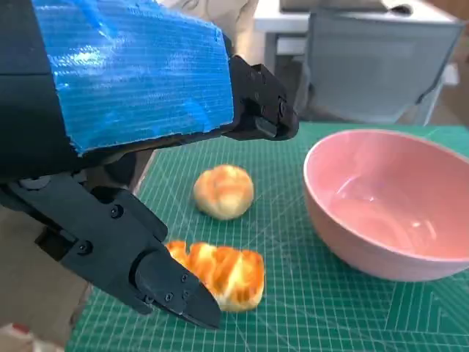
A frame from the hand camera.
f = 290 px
I need the width of the bread located at 223,188. (Unit: centimeters) A rough figure will do.
Answer: 8 cm.
What's the depth of the bread located at 223,188 in this frame, in centimeters? A rough figure will do.
Answer: 36 cm.
